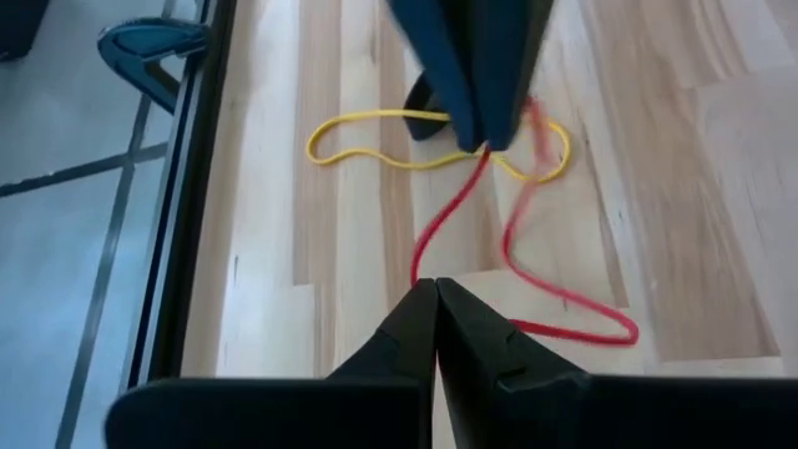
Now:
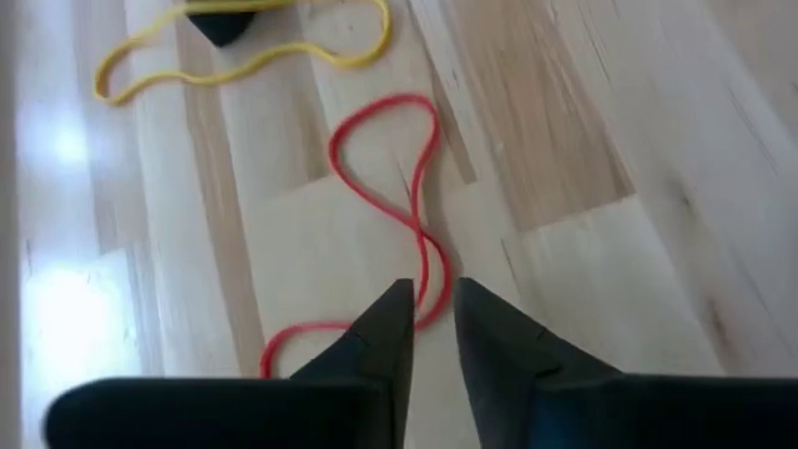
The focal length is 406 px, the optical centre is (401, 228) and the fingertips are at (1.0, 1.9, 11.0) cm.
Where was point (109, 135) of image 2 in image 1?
[312, 188]
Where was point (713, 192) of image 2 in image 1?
out of view
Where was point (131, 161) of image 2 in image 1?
[328, 213]
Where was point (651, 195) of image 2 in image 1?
[790, 358]
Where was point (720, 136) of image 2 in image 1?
out of view
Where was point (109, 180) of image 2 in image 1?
[307, 222]
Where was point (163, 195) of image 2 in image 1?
[352, 248]
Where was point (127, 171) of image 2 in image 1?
[324, 219]
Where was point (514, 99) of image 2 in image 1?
[673, 245]
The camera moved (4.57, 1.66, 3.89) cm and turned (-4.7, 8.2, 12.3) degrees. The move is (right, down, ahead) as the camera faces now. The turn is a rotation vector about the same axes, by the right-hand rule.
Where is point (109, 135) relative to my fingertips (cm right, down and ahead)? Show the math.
In image 1: (312, 188)
Lens distortion: small
Corrected for the turn = (312, 188) rotated by (4.7, -8.2, -12.3) degrees = (237, 179)
Disparity in x = 237 − 109 = 128 px
Pixels from centre = 237 − 401 = -164 px
Depth = (focal length × move right − pixels from centre × move ahead) ÷ disparity = (406 × 4.57 − (-164) × 3.89) ÷ 128 = (1855.42 − (-637.96)) ÷ 128 = 2493.38 ÷ 128 = 19.5 cm
Right of the camera ≈ -14.3 cm
Down from the camera ≈ -4.5 cm
From the fingertips = (right, down, depth) − fingertips = (-14.3, -4.5, 19.5) − (1.0, 1.9, 11.0) = (-15.3, -6.4, 8.5) cm
Would the fingertips close on that exact spot? no
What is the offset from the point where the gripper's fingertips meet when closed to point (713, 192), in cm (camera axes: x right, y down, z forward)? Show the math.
In image 1: out of view, so can't triangulate
Depth ≈ 11.8 cm
Right of the camera = (x − centre x) × depth ÷ focal length = (713 − 401) × 11.8 ÷ 406 = 9.1 cm
Down from the camera = (y − centre y) × depth ÷ focal length = (192 − 228) × 11.8 ÷ 406 = -1.0 cm
From the fingertips = (right, down, depth) − fingertips = (9.1, -1.0, 11.8) − (1.0, 1.9, 11.0) = (8.1, -2.9, 0.8) cm
Would the fingertips close on that exact spot? no
